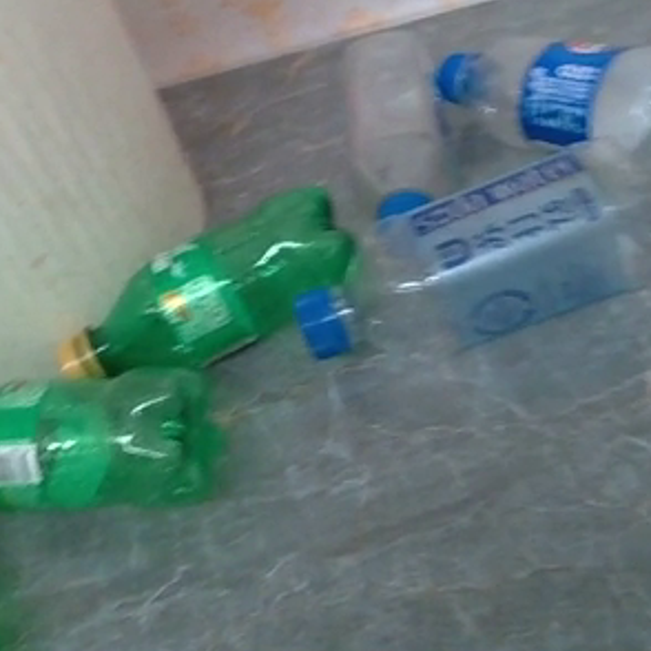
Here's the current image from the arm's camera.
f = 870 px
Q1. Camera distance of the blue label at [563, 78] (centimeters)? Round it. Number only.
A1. 42

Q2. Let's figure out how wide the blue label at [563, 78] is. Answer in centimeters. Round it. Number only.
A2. 4

